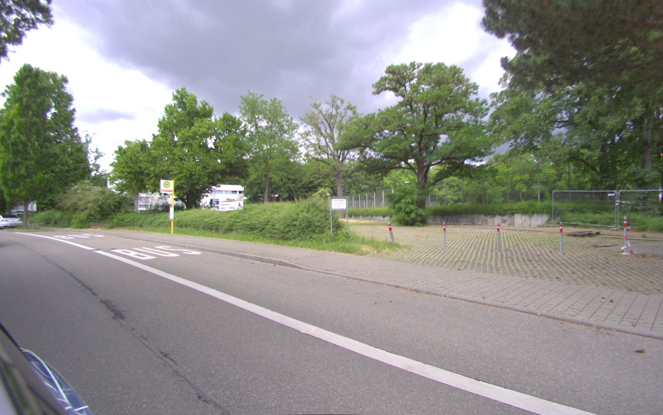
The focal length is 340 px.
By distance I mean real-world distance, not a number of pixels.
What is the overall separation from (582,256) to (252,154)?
26365 mm

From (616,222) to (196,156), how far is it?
27.9m

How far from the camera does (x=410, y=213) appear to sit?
2761 centimetres

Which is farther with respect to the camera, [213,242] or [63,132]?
[63,132]

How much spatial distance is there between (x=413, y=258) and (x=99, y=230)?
2905cm

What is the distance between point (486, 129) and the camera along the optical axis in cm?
2606

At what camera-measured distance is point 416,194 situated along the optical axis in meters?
26.1

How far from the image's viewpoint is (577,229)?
61.4ft

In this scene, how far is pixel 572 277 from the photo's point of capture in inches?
285

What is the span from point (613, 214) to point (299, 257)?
17929 millimetres

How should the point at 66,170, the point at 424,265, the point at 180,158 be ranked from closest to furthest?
1. the point at 424,265
2. the point at 180,158
3. the point at 66,170

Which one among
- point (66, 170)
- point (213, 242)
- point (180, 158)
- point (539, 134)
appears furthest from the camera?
point (66, 170)

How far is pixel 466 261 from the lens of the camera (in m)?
9.58

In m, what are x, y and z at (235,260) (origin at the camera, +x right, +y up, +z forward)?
(-2.88, -1.66, 10.92)

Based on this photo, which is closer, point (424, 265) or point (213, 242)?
point (424, 265)

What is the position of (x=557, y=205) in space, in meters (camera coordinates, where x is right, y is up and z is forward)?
(14.18, 0.05, 21.11)

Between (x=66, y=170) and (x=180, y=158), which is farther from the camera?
(x=66, y=170)

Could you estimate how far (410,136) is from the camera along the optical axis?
2380 centimetres

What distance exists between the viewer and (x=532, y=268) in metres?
8.15

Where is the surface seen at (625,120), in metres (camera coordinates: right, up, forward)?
(14.79, 4.11, 17.05)

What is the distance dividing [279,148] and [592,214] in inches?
1041

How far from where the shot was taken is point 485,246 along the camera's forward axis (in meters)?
12.5

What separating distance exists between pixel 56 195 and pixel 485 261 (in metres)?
46.1
